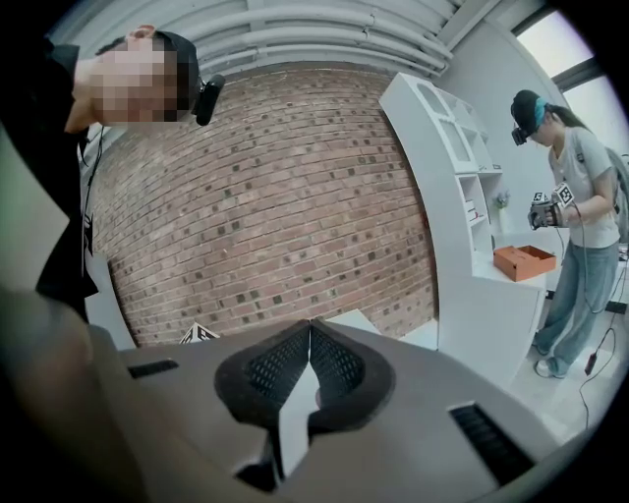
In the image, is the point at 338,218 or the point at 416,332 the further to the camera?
the point at 416,332

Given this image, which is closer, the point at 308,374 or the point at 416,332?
the point at 308,374

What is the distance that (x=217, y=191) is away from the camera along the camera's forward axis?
2.155 ft

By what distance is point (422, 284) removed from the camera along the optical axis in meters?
0.825

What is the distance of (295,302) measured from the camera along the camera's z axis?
0.721 metres

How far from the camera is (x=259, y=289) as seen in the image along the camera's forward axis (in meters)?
0.698

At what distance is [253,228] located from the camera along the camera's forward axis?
686 millimetres

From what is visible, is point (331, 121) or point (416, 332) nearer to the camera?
point (331, 121)

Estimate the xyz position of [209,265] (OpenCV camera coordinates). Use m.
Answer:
(-0.531, 0.086, 0.665)

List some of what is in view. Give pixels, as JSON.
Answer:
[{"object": "white shelf", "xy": [461, 237]}]

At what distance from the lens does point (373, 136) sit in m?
0.753

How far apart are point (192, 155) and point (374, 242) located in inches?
45.20

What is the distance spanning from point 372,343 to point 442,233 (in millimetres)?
905

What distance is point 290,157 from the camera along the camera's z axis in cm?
69.6

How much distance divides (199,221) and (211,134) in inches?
20.72

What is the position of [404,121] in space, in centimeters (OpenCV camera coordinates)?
(51.1, -72.4, 60.9)

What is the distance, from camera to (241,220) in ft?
2.225

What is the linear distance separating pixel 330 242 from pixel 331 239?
1.6 cm
